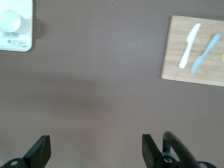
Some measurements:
**Depth reading at the cup located at (11, 21)?**
approximately 58.8 centimeters

**How far is point (18, 74) from me, looking through this camera?**
approximately 62.4 centimeters

**Range to point (101, 23)?**
approximately 58.9 centimeters

